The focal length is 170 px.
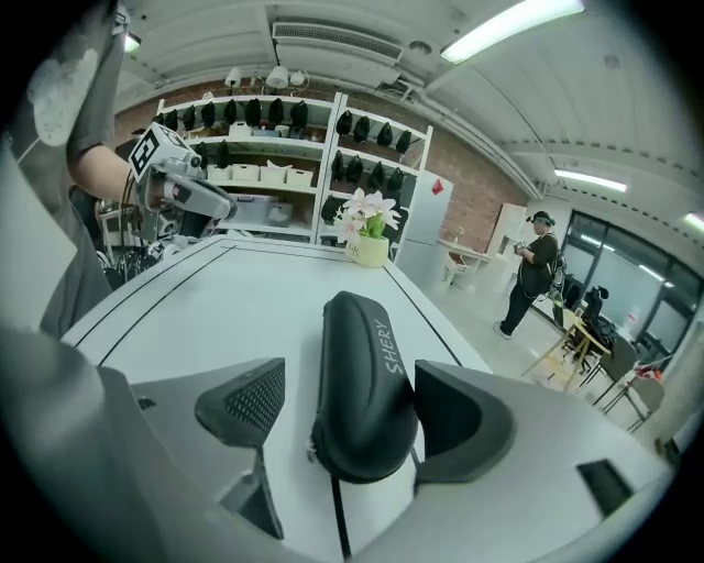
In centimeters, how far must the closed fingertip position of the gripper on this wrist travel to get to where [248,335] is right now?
12.6

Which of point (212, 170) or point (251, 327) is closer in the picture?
point (251, 327)

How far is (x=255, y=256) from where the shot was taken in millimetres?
365

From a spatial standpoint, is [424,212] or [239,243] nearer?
[239,243]

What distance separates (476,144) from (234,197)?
3536 mm

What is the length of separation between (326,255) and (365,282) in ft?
0.539

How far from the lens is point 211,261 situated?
0.982 feet

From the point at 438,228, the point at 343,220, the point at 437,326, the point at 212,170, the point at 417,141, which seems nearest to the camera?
the point at 437,326

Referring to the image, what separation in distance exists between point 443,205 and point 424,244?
561mm

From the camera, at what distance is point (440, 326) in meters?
0.252

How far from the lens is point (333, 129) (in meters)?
1.211

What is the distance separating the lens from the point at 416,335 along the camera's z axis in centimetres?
22.3

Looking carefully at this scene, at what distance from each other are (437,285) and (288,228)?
2.247m

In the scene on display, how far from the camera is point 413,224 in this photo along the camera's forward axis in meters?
1.860

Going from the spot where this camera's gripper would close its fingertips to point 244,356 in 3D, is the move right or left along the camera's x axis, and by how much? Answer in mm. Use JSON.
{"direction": "left", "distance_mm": 100}

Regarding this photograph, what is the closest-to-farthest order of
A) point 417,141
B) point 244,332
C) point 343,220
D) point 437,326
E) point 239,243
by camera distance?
point 244,332, point 437,326, point 343,220, point 239,243, point 417,141

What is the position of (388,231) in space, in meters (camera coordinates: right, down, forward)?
(0.328, -0.415, 1.413)

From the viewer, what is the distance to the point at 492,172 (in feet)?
7.543

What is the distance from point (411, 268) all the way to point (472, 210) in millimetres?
1876

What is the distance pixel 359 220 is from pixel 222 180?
1747 mm

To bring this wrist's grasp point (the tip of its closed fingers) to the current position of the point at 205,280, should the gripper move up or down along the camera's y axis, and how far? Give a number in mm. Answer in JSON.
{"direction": "up", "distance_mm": 49}

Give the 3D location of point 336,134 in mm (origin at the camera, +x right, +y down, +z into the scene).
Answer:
(-143, -1331, 1248)

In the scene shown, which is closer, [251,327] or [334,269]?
[251,327]

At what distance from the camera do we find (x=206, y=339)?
0.142m

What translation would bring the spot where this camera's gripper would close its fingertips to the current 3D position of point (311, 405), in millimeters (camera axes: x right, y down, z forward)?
(-26, 53, 11)

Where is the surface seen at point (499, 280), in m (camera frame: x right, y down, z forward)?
(3.117, 0.052, 2.806)

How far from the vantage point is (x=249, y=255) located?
0.363 m
